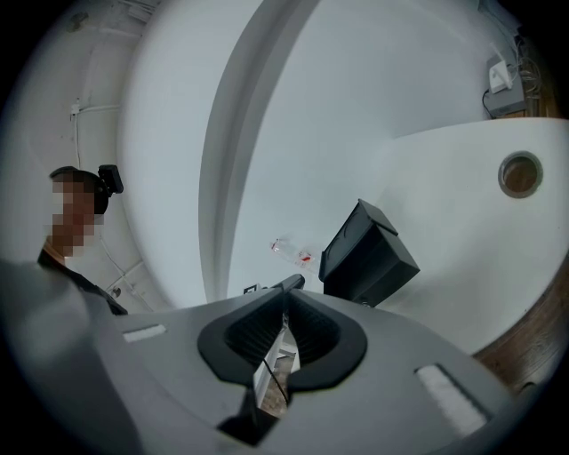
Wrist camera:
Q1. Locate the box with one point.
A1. x=366, y=253

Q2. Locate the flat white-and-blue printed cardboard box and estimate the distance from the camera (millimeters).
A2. This photo doesn't show any flat white-and-blue printed cardboard box.

